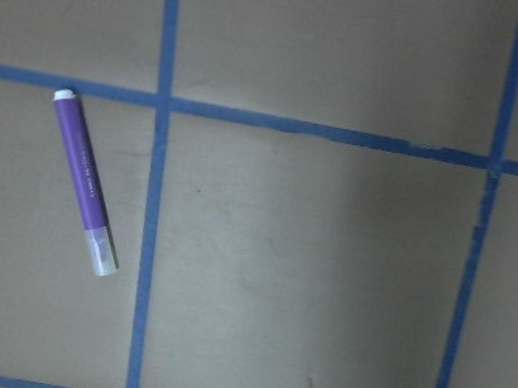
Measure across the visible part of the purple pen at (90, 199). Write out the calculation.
Real size ≈ 13.5 cm
Opposite edges: (64, 90), (108, 274)
Size in the image = √((108 - 64)² + (274 - 90)²) = 189 px
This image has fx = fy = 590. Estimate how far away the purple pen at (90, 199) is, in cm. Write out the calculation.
Distance = focal length · real size / size in the image = 590 · 13.5 / 189 = 42.1 cm
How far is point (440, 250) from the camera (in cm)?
44.4
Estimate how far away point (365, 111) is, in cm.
41.8
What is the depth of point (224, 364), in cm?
46.7
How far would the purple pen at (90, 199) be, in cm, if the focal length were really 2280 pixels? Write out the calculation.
Distance = focal length · real size / size in the image = 2280 · 13.5 / 189 = 162.9 cm
